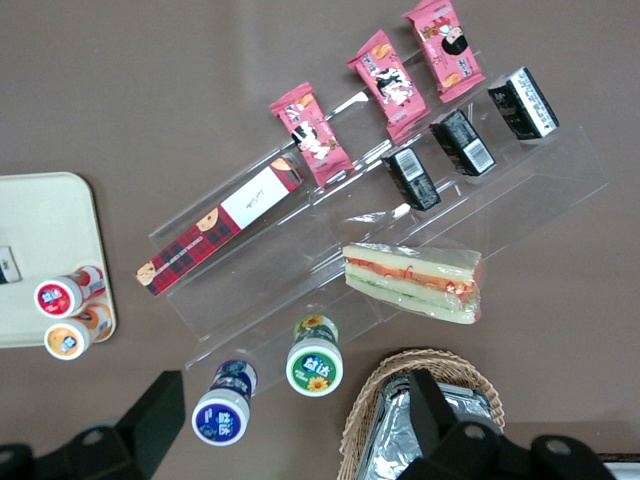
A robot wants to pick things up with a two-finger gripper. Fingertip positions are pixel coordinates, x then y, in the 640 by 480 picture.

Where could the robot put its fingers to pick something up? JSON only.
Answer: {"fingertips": [[207, 205], [238, 243]]}

